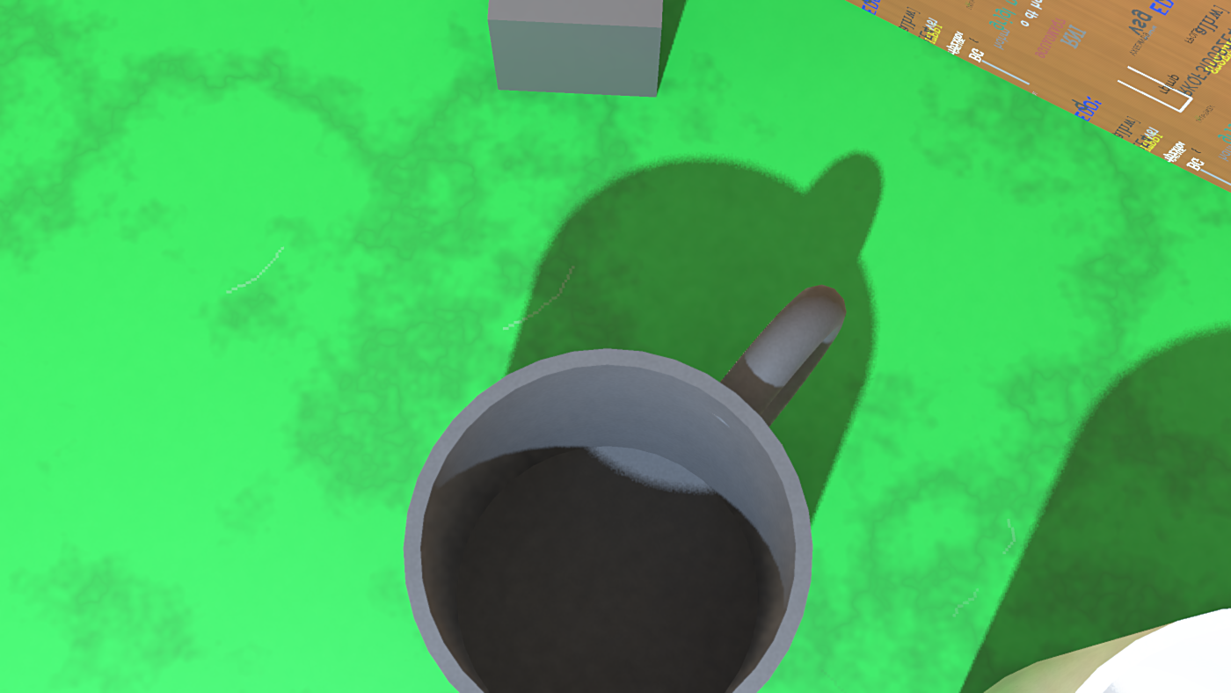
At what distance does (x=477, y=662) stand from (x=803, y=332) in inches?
4.23

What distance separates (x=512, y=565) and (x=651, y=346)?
0.060 meters

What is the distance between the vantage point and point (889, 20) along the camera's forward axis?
15.90 inches

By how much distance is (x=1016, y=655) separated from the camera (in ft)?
1.204

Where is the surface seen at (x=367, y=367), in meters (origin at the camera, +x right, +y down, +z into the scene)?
(-0.057, 0.005, 0.383)

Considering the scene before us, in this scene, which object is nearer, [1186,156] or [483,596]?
[483,596]

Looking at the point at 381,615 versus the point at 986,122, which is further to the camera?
the point at 986,122

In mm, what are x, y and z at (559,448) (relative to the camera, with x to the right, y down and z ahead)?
(-12, 22, 367)

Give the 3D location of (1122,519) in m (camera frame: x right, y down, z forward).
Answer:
(0.114, 0.039, 0.375)

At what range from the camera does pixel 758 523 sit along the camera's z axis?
1.126 ft

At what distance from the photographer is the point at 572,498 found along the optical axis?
37.1 cm

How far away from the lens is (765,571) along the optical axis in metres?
0.347

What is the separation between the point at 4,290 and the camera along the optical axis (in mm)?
387

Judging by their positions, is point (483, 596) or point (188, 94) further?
point (188, 94)

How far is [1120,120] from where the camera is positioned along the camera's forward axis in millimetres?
390

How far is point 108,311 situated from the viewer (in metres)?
0.386

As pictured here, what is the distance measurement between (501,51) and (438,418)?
84 millimetres

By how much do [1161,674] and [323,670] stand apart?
7.18 inches

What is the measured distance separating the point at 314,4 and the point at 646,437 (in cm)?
13.8

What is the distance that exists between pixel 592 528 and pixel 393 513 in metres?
0.045

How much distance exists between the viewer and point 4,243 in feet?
1.279
